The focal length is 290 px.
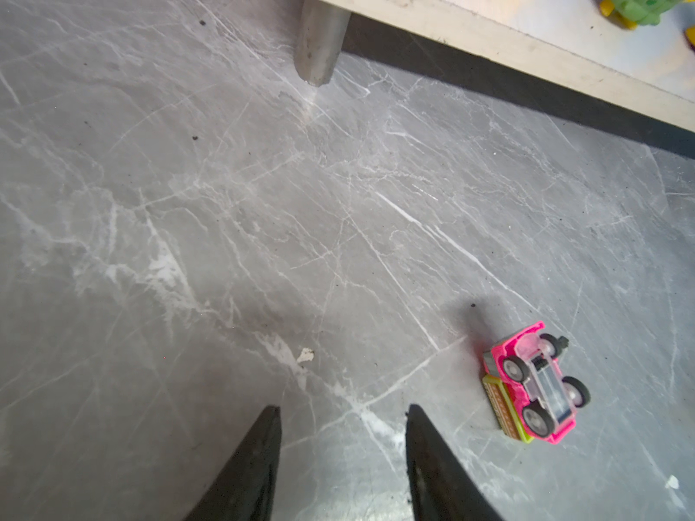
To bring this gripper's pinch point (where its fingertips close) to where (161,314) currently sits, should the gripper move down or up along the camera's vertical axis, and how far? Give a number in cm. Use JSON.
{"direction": "up", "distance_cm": 2.8}

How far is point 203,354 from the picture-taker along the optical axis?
121 millimetres

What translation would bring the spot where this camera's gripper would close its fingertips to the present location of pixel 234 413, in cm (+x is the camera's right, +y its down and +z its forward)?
(-4.4, 1.0, 2.5)

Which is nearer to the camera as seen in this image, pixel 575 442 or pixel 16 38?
pixel 16 38

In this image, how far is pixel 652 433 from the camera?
0.638 ft

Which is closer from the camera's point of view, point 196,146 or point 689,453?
point 196,146

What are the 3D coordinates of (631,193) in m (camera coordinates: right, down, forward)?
(0.246, -0.054, 0.255)

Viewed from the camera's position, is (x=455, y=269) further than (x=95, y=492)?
Yes

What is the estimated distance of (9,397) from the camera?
0.10 meters

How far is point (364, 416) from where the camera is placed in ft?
0.45

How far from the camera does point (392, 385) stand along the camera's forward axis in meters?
0.14

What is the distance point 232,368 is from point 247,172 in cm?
8.7

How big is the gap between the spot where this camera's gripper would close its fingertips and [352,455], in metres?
0.05

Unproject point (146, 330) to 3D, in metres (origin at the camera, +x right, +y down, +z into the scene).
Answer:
(-0.081, 0.026, 0.117)

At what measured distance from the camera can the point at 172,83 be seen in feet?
0.47

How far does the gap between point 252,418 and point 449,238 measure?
0.14m

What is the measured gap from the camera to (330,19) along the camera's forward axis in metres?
0.14

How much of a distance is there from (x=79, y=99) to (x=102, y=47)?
0.03 meters

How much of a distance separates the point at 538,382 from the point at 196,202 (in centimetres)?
17.6

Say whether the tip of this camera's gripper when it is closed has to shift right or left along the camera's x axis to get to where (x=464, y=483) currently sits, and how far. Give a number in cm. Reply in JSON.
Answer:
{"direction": "right", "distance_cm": 2.7}

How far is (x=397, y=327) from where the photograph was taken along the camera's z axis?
6.02 inches

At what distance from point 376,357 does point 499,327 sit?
81 mm

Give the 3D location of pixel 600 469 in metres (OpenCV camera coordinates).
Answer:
(0.147, 0.114, 0.174)

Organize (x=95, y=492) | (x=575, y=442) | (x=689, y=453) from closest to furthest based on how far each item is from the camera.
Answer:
(x=95, y=492) < (x=575, y=442) < (x=689, y=453)

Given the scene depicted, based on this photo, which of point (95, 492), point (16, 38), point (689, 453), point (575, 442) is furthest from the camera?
point (689, 453)

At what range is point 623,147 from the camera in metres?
0.27
